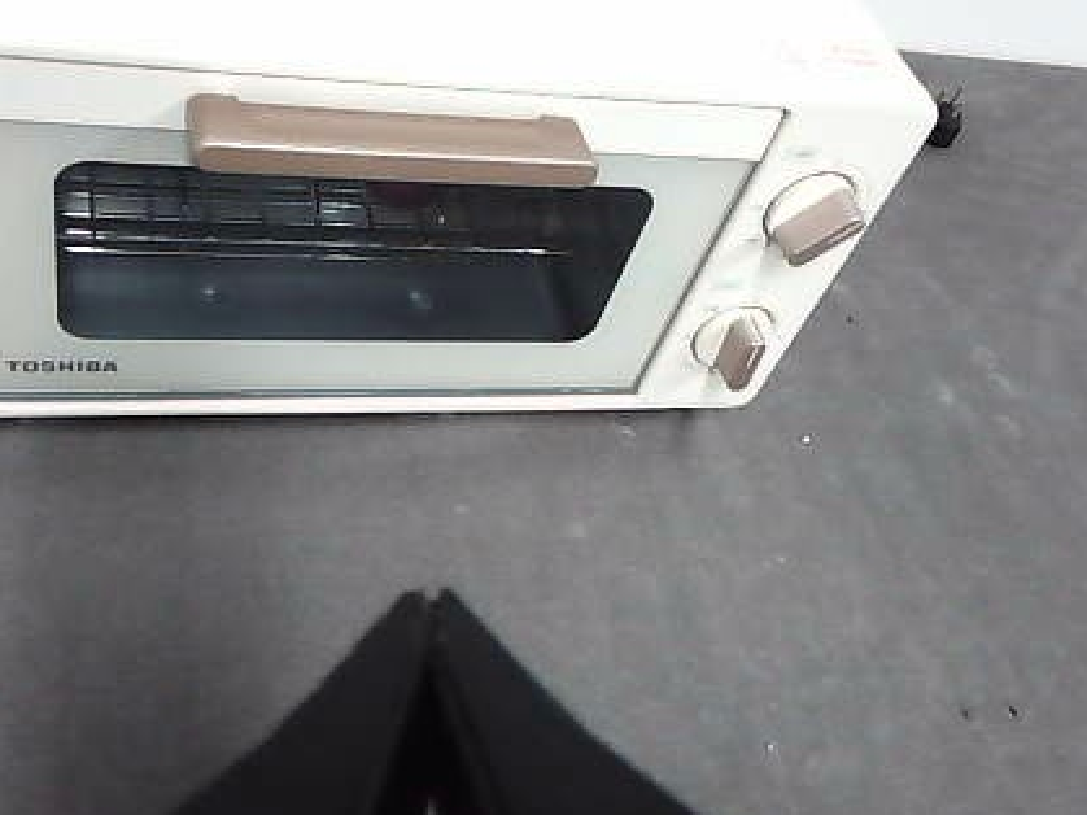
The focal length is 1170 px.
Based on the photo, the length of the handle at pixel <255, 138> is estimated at 5.2 inches.
